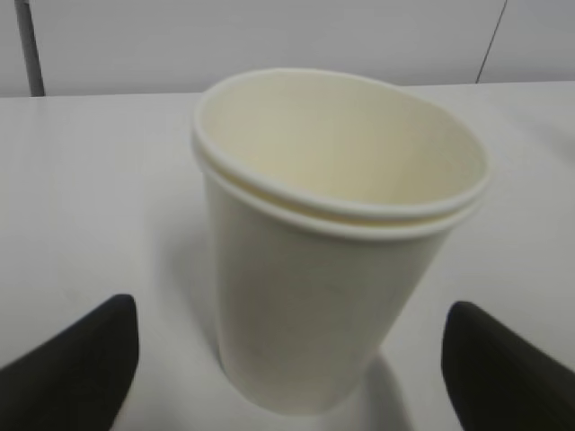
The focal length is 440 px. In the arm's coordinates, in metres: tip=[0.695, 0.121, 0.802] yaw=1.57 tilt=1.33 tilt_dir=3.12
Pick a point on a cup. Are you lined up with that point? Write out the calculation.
Cup: at (340, 177)
Spot straight below the gripper: (283, 383)
Offset right in the picture ≈ 0.012 m
Offset up in the picture ≈ 0.045 m
Picture right, in the arm's axes = (cos(yaw), sin(yaw)) = (cos(1.57), sin(1.57)) = (0.001, 1.000)
Picture up, in the arm's axes = (-sin(yaw), cos(yaw)) = (-1.000, 0.001)
Move = offset right × picture right + offset up × picture up = 0.012 × (0.001, 1.000) + 0.045 × (-1.000, 0.001) = (-0.045, 0.012) m
New position = tip + move = (0.695, 0.121) + (-0.045, 0.012) = (0.650, 0.133) m
Length of the move = √((-0.045)² + 0.012²) = 0.047 m
Lined up (within 0.02 m)? 0.047 ≥ 0.02, so no
